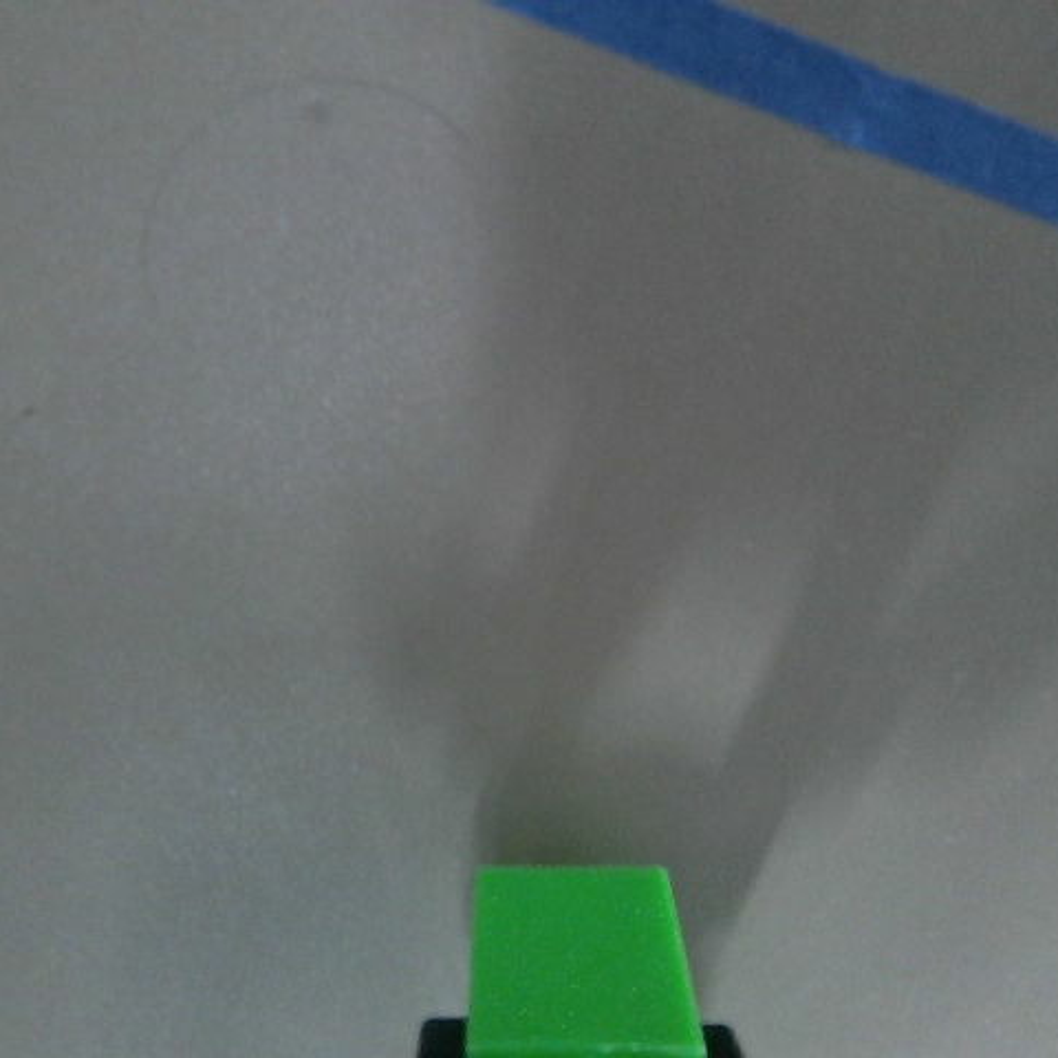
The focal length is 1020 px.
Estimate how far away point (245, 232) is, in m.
0.142
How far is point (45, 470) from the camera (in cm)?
15.2
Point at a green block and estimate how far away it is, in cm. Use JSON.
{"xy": [576, 946], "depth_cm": 13.9}
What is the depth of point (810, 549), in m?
0.157
